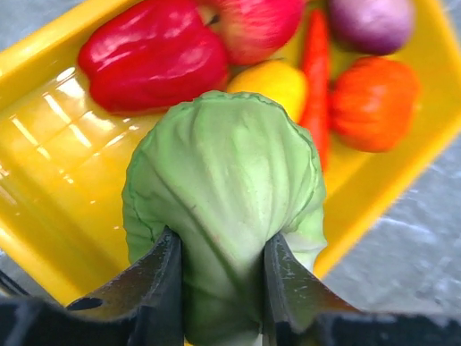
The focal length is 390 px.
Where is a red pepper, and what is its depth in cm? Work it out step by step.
Position in the image: (152, 59)
Edges: (89, 80), (213, 31)
Apparent size = √((213 − 89)² + (80 − 31)²) = 133 px
Real size ≈ 8.2 cm
Depth = focal length × real size ÷ apparent size = 390 × 8.2 ÷ 133 = 24.0 cm
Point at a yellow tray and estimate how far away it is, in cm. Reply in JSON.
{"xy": [10, 140], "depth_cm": 25.8}
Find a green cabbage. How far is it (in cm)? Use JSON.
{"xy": [225, 184], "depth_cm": 11.7}
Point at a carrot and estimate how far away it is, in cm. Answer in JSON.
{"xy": [315, 62], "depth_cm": 31.6}
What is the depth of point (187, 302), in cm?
7.6
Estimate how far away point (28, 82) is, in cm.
23.6
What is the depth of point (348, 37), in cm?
30.9
